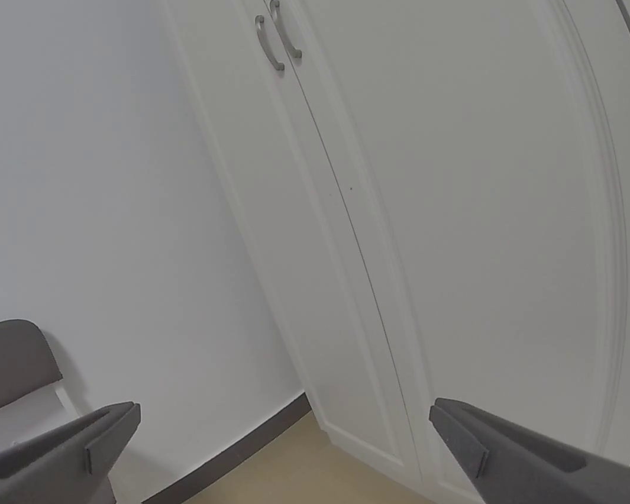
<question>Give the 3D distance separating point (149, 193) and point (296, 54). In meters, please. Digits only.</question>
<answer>0.641</answer>
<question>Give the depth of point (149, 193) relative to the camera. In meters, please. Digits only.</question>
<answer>0.828</answer>
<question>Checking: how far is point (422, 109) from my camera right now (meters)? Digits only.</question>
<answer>0.328</answer>
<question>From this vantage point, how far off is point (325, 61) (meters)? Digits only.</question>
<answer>0.388</answer>
